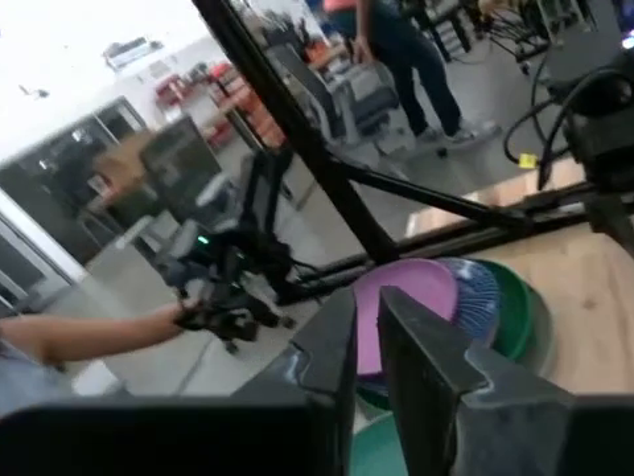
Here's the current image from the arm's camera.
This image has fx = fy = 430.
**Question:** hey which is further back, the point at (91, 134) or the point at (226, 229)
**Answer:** The point at (91, 134).

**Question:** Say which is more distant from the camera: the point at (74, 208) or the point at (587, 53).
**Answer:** The point at (74, 208).

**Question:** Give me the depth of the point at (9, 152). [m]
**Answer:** 3.43 metres.

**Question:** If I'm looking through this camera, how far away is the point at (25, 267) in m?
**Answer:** 3.51 metres.

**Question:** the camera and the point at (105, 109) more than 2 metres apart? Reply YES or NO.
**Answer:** YES.

